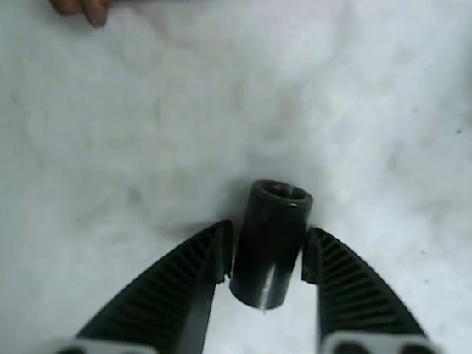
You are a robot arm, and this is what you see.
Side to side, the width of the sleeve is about two centimetres.
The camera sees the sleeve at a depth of twelve centimetres.
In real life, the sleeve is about four centimetres long.
